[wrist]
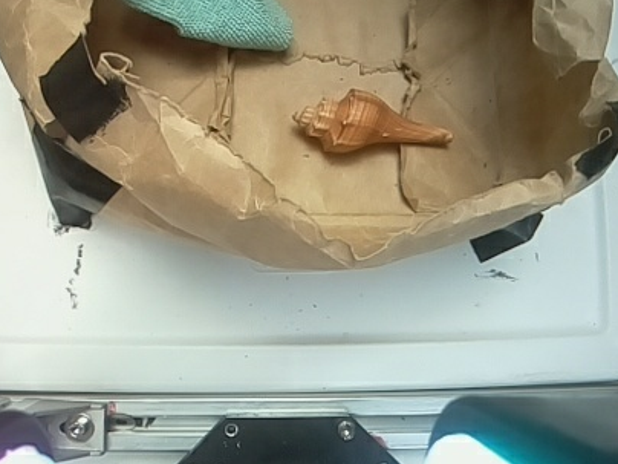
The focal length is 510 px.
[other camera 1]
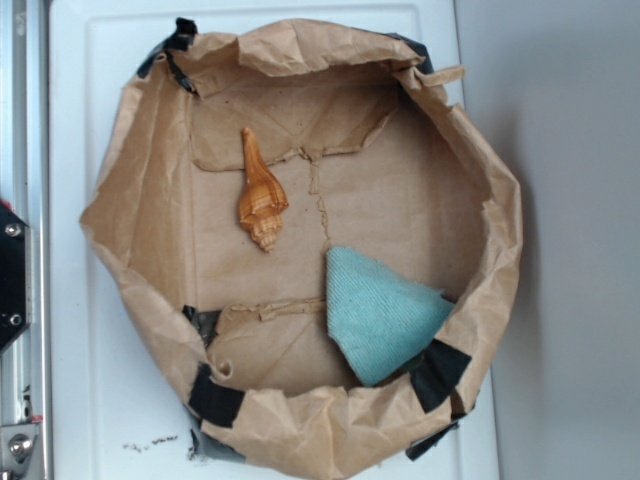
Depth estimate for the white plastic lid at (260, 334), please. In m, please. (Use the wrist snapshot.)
0.276 m

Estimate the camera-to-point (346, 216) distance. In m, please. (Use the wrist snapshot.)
0.294 m

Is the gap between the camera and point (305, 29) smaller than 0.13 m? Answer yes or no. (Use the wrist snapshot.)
no

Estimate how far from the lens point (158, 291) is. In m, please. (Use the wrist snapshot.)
0.272 m

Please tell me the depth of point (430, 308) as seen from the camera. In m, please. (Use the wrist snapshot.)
0.292 m

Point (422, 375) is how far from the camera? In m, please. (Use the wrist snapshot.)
0.286 m

